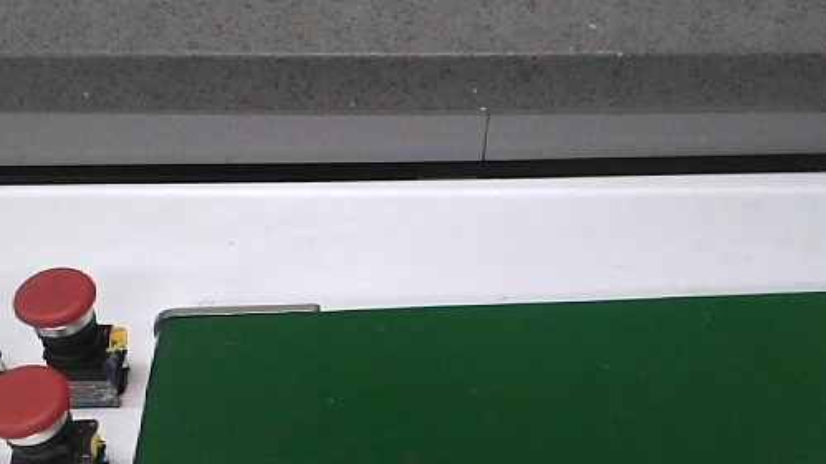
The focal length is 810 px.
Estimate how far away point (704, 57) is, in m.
0.50
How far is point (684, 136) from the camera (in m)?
0.56
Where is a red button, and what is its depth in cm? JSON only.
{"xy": [57, 297], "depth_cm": 39.1}
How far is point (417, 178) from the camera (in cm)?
57.7
